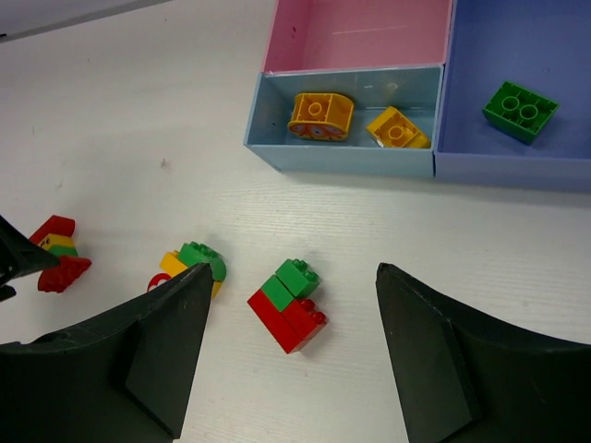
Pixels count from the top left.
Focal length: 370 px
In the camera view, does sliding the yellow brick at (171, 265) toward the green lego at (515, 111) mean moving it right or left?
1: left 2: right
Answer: 2
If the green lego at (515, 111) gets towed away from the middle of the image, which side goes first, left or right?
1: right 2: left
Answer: 1
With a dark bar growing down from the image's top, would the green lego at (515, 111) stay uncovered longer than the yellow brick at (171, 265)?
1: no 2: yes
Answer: 1
